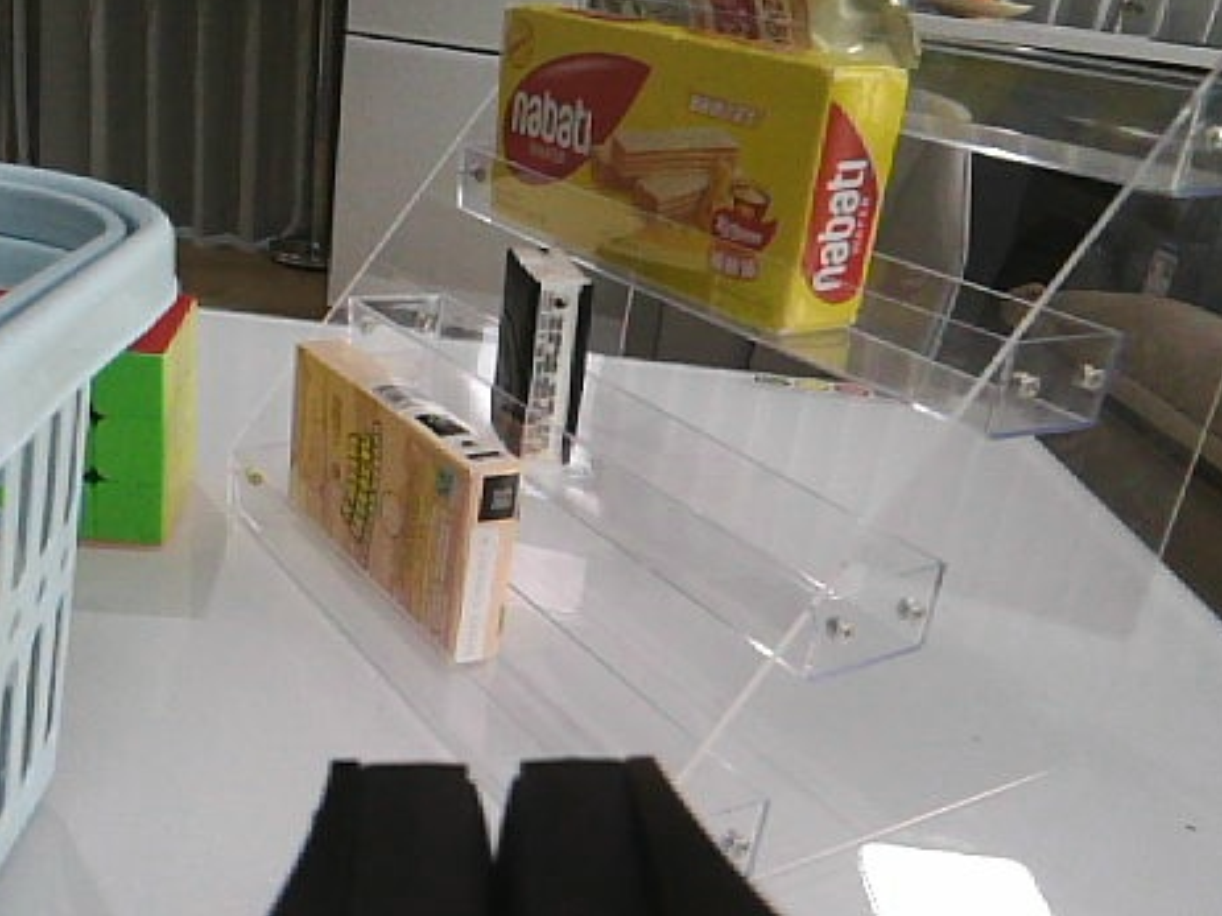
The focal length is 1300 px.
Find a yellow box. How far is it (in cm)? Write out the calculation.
Location: (716, 167)
Opposite edges: (665, 288), (710, 36)
Size in pixels = sqrt((710 - 665)**2 + (288 - 36)**2) = 256 px
Actual size ~ 9.1 cm
Distance from the camera = focal length * actual size / size in pixels = 1300 * 9.1 / 256 = 46.2 cm
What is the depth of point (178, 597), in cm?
53.4
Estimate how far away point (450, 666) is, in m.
0.506
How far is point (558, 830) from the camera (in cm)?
10.2
